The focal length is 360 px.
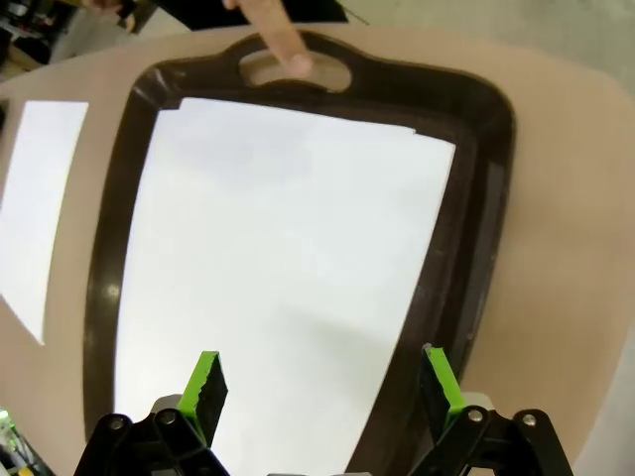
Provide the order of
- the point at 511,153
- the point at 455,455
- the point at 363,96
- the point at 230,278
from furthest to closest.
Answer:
the point at 230,278 > the point at 363,96 > the point at 511,153 > the point at 455,455

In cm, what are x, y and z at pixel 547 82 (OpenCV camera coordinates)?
(14.2, -10.5, 17.8)

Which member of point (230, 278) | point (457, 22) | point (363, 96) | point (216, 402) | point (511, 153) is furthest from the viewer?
point (457, 22)

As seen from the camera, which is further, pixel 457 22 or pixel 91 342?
pixel 457 22

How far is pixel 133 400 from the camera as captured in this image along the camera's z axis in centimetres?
27.5

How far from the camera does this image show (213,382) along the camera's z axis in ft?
0.388

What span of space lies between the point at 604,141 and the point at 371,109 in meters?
0.152

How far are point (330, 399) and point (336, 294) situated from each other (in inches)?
2.72

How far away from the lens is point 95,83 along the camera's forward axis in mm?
315

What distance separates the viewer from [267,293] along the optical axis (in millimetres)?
233

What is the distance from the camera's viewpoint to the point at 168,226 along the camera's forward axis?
0.262m

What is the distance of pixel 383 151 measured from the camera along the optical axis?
211 mm

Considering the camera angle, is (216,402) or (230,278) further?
(230,278)

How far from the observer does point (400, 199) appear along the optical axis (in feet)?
0.679

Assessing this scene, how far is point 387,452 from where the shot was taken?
0.204 metres

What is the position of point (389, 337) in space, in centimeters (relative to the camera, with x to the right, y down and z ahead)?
(4.0, 5.3, 20.7)

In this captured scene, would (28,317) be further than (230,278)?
Yes

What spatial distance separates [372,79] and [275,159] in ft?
0.270

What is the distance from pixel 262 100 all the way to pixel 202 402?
0.673 feet

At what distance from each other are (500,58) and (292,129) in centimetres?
14.8

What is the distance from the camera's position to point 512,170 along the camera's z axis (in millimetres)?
169

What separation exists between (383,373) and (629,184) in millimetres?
195

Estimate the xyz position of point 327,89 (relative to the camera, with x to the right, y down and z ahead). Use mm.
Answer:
(4, -105, 222)
